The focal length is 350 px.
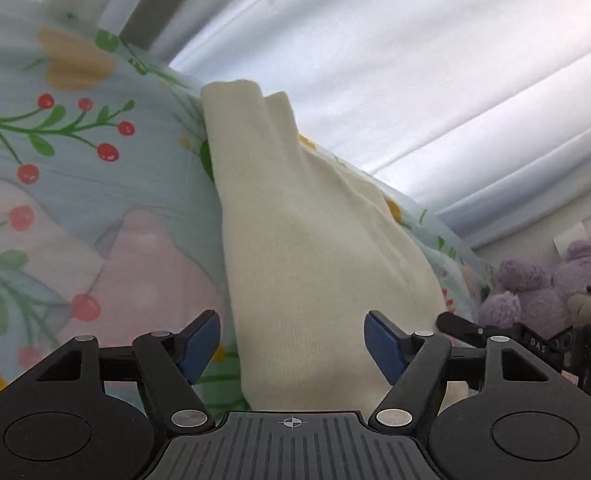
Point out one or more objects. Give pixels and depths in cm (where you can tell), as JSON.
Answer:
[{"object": "floral bedspread", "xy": [34, 186], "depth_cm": 13.6}, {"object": "cream knit garment", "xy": [313, 261]}, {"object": "purple teddy bear", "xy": [564, 289], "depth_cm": 51.9}, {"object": "pale curtain", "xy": [406, 65], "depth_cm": 34.2}]

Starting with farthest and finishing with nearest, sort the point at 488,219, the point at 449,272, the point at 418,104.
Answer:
the point at 488,219 > the point at 449,272 > the point at 418,104

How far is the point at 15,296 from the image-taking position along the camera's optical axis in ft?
0.37

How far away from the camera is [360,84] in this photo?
1.201 ft

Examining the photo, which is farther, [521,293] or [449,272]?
[521,293]

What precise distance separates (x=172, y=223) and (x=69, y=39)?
0.523ft

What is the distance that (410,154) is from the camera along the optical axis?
1.617 ft

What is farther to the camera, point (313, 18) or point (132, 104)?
point (313, 18)

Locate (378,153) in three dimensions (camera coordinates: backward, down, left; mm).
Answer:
(-484, -125, -120)

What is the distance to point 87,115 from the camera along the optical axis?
0.17 meters

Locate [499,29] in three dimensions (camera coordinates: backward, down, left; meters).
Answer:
(-0.286, -0.233, -0.228)

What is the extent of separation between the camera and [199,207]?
0.695 ft

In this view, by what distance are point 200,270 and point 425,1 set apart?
314mm

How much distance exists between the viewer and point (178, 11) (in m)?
0.24

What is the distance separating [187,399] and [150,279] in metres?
0.11

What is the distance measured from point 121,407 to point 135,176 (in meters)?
0.16

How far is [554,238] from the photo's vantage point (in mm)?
594

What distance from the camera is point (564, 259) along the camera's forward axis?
55.0cm
